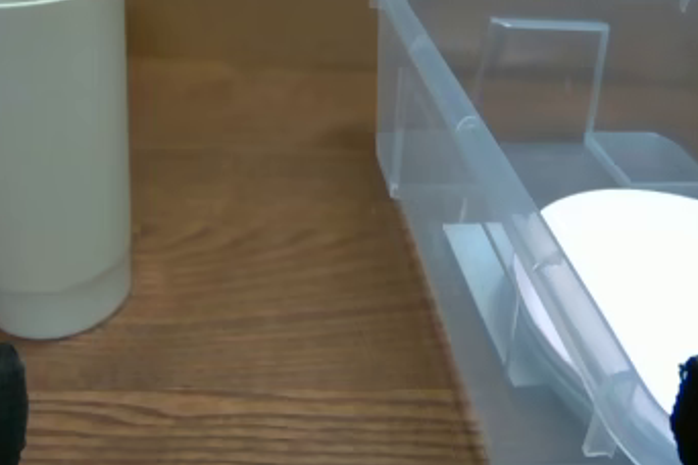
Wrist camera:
Expressed in the hand's own frame, the displacement to the white cup at column 1, row 9 is 0.119 metres to the left, 0.015 metres up and 0.149 metres forward.
The gripper's remaining advance to be level with the container at column 578, row 80 is 0.394 metres.
Relative to the jaws, the side-to-side position of the container at column 578, row 80 is 0.166 metres to the right.
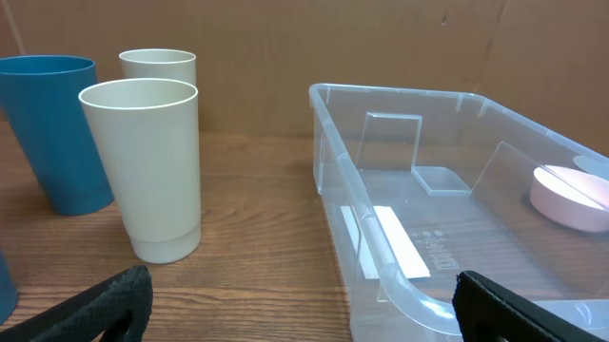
Expressed in the hand's own frame, the displacement to the white cup at column 140, row 109 is 0.120 metres to the left, 0.015 metres up and 0.149 metres forward.
The gripper's remaining advance to be level with the separate blue cup at column 43, row 80 is 0.215 metres.
Relative to the jaws, the side-to-side position of the separate blue cup at column 43, row 80 is 0.239 metres to the left.
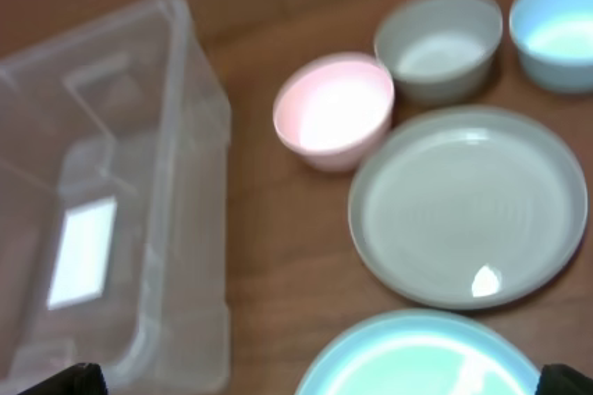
The gripper's remaining advance to be level with the plate at column 467, row 199 is 0.293 metres.
Relative to the jaws, the side-to-side position of the plate at column 467, row 199 is 0.131 metres to the right.
